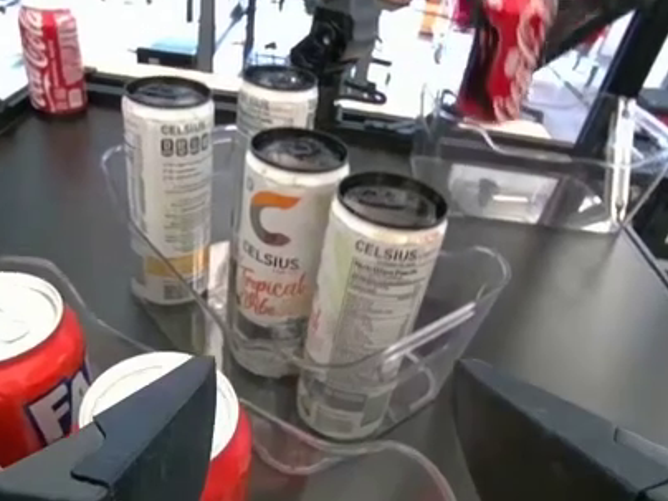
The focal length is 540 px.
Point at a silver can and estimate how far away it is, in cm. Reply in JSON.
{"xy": [169, 106], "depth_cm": 32.2}
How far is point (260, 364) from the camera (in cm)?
35.8
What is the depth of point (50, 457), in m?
0.07
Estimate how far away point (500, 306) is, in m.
0.48
